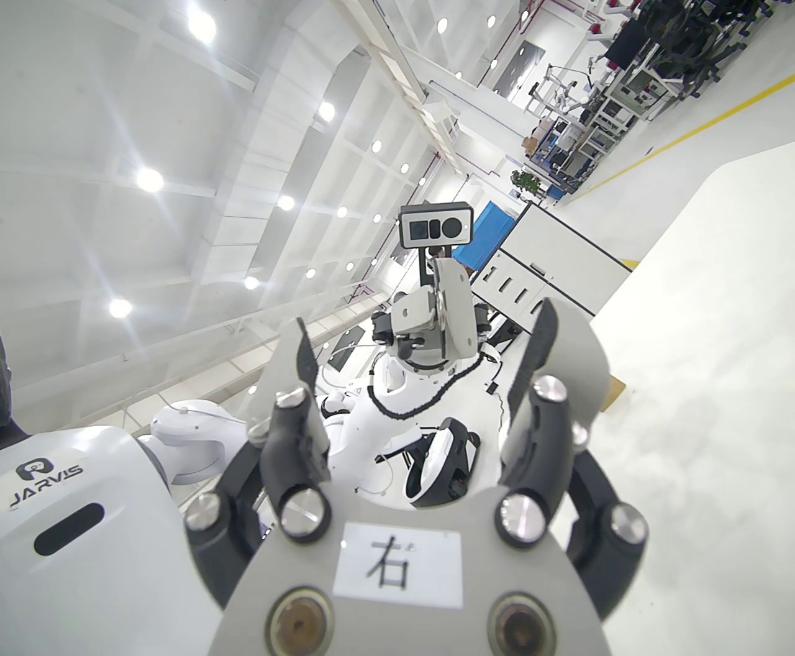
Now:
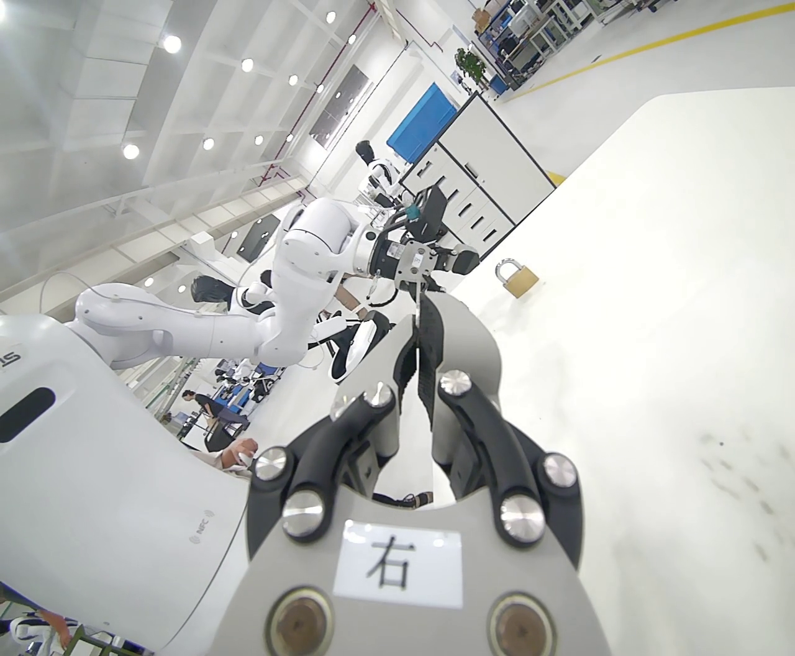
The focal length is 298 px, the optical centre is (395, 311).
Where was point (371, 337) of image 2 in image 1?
[448, 449]
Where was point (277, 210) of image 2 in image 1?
[363, 322]
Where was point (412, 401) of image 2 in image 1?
hidden
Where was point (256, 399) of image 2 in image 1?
hidden
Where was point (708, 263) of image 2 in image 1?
out of view
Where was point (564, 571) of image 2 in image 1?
on the gripper
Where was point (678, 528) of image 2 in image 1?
out of view
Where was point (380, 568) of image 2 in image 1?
on the gripper
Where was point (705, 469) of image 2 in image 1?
out of view
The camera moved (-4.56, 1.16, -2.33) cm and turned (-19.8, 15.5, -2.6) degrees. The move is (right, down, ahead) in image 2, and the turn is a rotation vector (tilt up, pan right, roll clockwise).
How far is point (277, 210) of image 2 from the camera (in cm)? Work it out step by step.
In image 1: (363, 322)
Lens distortion: small
Corrected for the turn = (363, 322) rotated by (19.8, -15.5, 2.6) degrees = (274, 209)
Parallax in x = 274 - 277 = -3 px, too small to triangulate
Depth by eye ≈ 709.6 cm
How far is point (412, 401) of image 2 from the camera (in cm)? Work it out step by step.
In image 1: hidden, so can't triangulate
Depth by eye ≈ 215.4 cm
